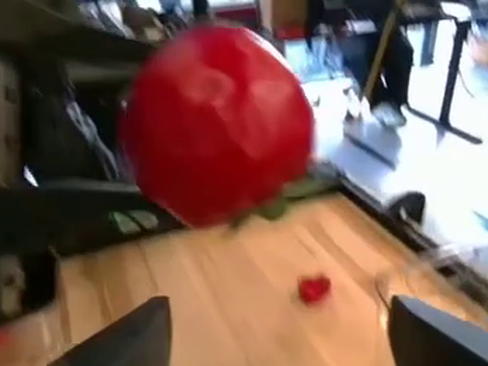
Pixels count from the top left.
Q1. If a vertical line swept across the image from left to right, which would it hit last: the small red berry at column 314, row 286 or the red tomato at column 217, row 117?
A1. The small red berry.

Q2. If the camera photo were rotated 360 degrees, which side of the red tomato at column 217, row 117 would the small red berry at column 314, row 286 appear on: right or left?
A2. Right.

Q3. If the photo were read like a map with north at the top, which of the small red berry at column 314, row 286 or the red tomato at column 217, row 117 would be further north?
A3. The red tomato.

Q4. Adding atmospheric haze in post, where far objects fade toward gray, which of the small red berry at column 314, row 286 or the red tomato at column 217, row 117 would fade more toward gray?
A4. The small red berry.

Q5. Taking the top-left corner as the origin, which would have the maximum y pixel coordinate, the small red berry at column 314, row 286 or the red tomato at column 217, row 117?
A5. The small red berry.

